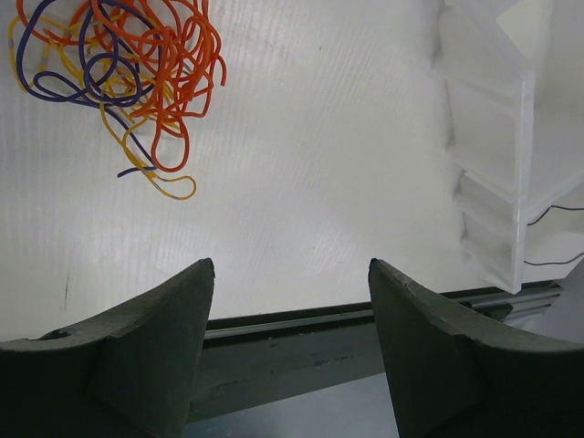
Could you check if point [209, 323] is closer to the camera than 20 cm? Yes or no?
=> No.
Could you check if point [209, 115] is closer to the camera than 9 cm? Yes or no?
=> No.
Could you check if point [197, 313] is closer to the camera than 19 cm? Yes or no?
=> Yes.
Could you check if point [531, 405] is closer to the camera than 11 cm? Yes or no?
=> Yes.
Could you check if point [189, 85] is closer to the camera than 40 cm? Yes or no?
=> Yes.
